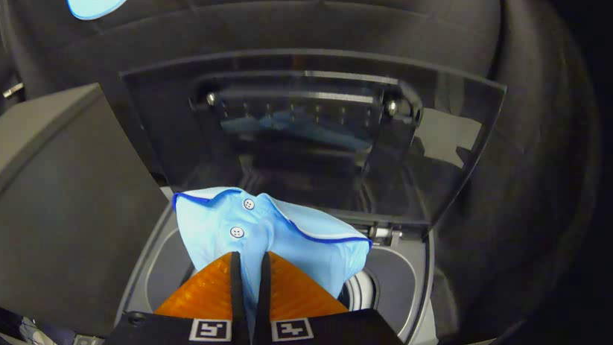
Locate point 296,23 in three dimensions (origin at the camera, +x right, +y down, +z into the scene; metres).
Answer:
(-0.002, -0.437, 0.521)

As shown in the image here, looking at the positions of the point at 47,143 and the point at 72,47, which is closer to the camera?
the point at 47,143

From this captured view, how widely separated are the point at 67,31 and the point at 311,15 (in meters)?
0.81

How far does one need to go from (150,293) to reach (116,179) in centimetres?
18.2

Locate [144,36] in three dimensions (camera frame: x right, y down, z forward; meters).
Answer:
(-0.444, -0.458, 0.483)

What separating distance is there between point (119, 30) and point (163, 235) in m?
0.70

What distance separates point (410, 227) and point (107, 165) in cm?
40.1

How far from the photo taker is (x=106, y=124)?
21.7 centimetres

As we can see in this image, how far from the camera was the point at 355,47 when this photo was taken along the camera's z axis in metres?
0.58

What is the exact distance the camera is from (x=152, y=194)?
32.9 centimetres

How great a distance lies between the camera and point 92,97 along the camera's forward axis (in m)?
0.18

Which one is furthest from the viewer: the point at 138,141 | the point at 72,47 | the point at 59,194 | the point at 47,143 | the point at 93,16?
the point at 138,141

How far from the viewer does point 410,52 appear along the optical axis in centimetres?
58.4

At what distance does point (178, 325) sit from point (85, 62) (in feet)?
3.11

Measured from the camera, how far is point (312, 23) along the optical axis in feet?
1.72

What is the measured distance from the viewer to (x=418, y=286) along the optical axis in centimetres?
25.6

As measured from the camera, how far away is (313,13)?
1.639 feet

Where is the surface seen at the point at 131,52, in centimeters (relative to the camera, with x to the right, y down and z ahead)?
(-51.1, -42.3, 51.3)

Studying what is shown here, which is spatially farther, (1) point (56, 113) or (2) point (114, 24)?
(2) point (114, 24)

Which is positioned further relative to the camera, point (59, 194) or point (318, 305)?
point (59, 194)

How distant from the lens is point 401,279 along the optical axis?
0.914 feet

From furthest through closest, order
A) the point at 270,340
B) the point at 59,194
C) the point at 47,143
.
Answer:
1. the point at 59,194
2. the point at 47,143
3. the point at 270,340

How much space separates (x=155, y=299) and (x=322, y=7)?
29.96 inches
